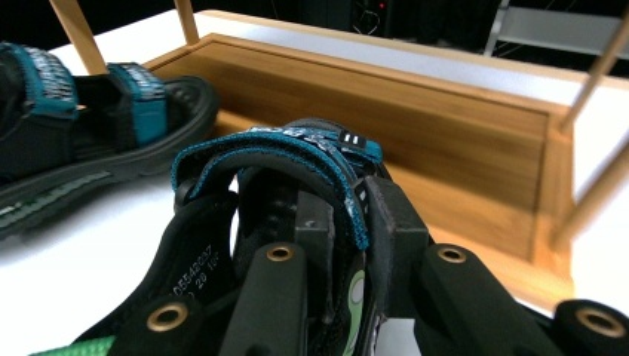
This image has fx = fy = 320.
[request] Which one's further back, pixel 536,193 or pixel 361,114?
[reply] pixel 361,114
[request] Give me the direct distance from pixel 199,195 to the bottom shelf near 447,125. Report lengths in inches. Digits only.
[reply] 9.8
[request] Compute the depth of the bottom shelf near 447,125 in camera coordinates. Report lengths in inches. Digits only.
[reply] 11.5
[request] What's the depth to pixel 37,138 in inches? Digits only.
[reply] 7.0
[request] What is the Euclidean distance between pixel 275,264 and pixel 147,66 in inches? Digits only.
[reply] 16.5
